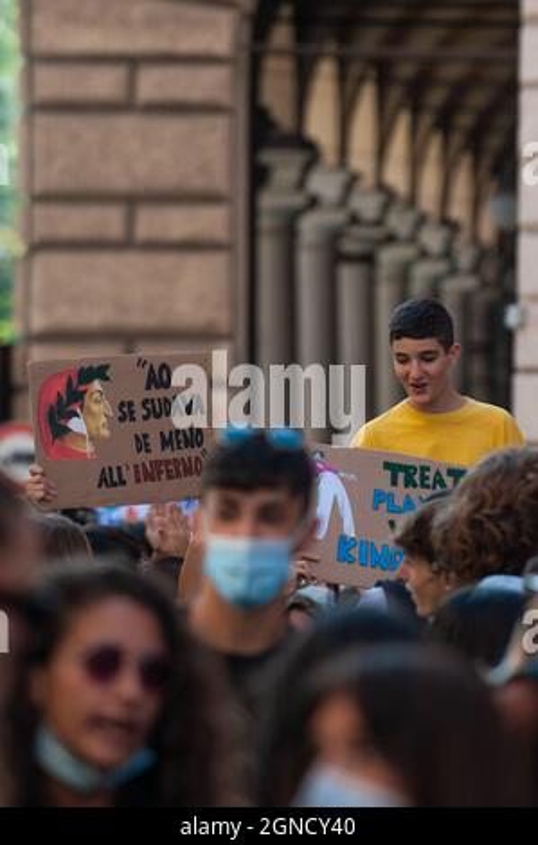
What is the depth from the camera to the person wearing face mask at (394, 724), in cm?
669.7
